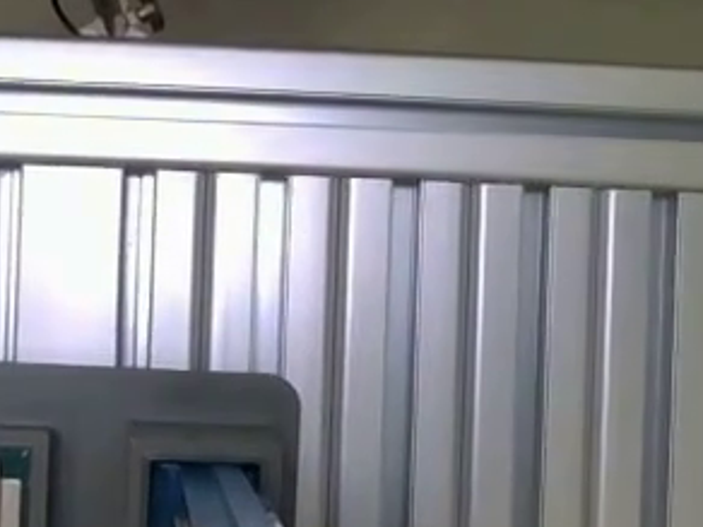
Operator: Depth to the spot at 196,83, please.
Robot: About 278 mm.
Operator: If you stretched a string from the spot at 196,83 straight to the spot at 167,85, how long would it be?
Robot: About 9 mm.
Operator: How far back from the lens is the spot at 675,513?
Robot: About 299 mm.
Operator: how far is the spot at 198,369 from the spot at 282,172 in real life
Robot: About 63 mm.
Operator: Has the spot at 198,369 got more than 450 mm of space between it and the camera?
Robot: No.
Operator: Let me know the depth of the spot at 282,172.
Robot: About 283 mm.
